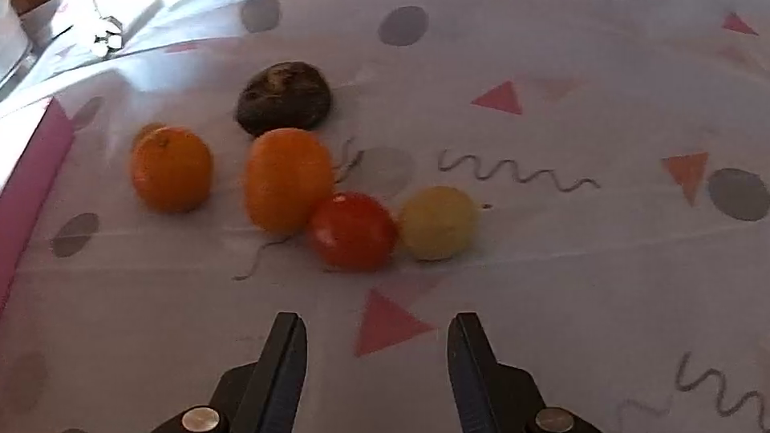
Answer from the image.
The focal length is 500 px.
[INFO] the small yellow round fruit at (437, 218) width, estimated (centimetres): 2.7
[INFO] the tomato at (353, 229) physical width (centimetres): 3.0
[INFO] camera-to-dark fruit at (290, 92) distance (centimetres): 22.8
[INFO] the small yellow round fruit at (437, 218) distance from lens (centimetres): 16.6
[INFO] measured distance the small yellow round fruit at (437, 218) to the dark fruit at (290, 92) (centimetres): 10.4
